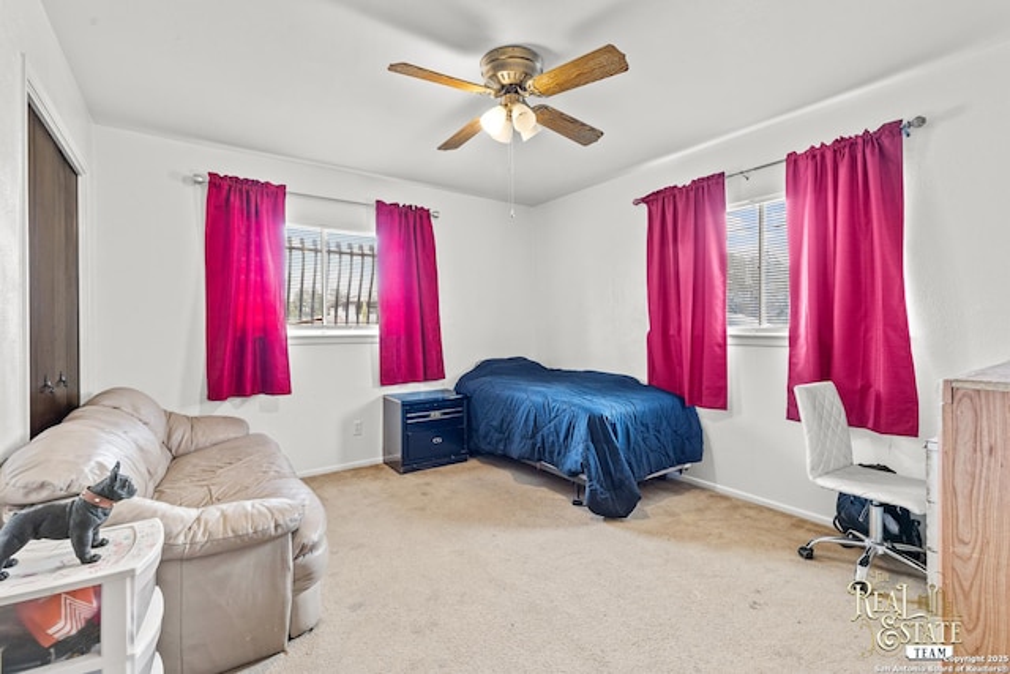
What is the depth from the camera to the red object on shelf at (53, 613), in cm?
110.4
